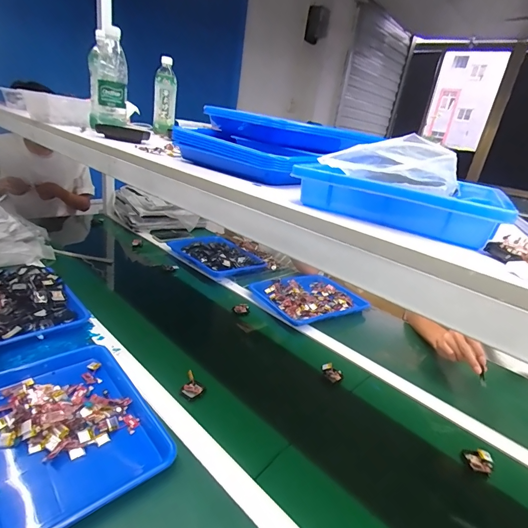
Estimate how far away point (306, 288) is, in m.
1.101
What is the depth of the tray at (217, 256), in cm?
131.4
